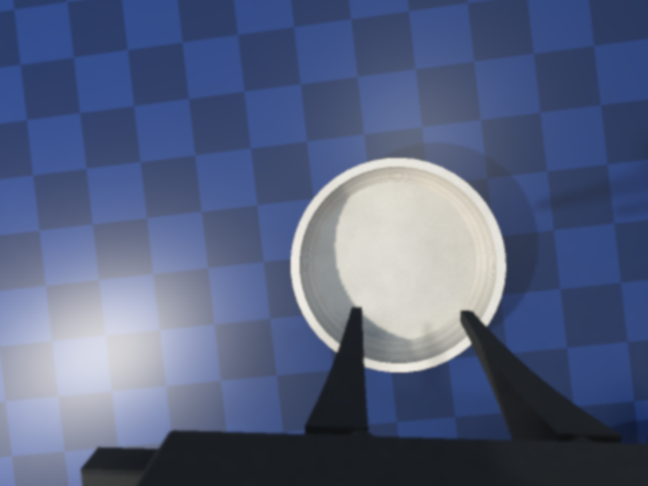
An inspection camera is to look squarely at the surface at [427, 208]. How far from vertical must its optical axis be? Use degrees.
0

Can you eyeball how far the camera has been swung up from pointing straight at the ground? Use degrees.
8

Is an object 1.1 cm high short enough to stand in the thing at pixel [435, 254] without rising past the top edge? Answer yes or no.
Yes.

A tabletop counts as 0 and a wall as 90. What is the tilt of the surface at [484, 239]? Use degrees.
72

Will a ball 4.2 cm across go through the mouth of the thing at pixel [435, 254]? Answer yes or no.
Yes.

